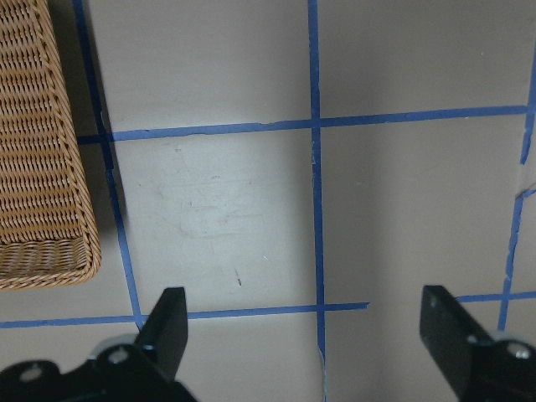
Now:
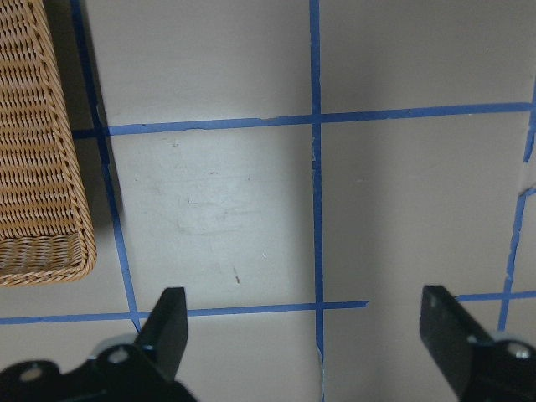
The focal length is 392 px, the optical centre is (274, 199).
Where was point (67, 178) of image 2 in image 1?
[72, 183]
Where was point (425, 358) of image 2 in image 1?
[426, 358]
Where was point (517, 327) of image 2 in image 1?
[516, 327]
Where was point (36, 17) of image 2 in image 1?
[42, 26]
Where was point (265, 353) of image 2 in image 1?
[268, 355]
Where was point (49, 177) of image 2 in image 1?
[55, 183]
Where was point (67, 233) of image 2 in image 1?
[72, 237]
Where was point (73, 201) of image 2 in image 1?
[78, 205]
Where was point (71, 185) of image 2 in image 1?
[76, 190]
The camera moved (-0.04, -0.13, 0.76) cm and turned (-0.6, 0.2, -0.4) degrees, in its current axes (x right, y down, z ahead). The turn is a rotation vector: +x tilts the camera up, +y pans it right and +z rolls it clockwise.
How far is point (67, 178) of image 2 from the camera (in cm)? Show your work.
Same point in image 1: (72, 183)
Lens distortion: small
With the camera's turn undone = (72, 183) rotated by (0.6, -0.2, 0.4) degrees = (70, 177)
Disparity in x = 70 - 67 = 3 px, too small to triangulate
Depth ≈ 37.9 cm
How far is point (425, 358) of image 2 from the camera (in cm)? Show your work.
Same point in image 1: (426, 358)
Lens distortion: small
With the camera's turn undone = (426, 358) rotated by (0.6, -0.2, 0.4) degrees = (423, 354)
Disparity in y = 354 - 358 = -4 px, too small to triangulate
Depth ≈ 52.4 cm
